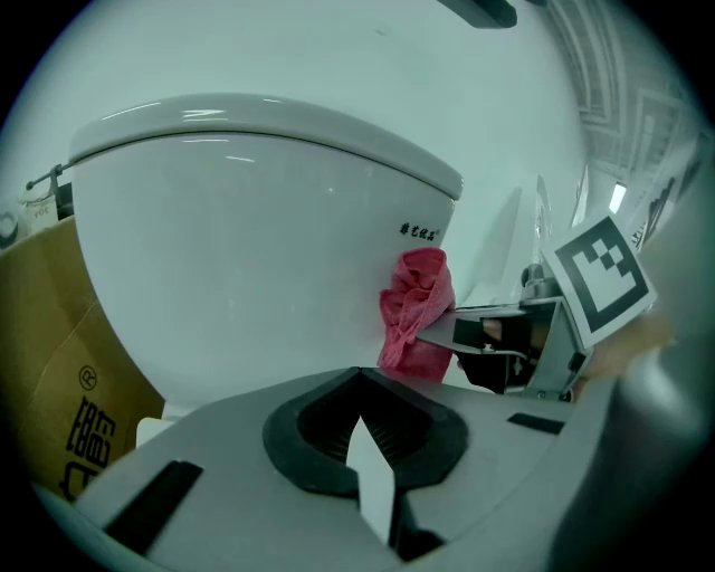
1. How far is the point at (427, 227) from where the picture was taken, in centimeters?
14.2 centimeters
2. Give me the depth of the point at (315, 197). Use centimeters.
9.7 centimeters
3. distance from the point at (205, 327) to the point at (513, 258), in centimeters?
71.9 centimeters
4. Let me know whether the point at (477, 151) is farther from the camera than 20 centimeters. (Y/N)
Y
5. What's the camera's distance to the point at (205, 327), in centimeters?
10.8 centimeters
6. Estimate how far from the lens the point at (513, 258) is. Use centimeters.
43.2 centimeters
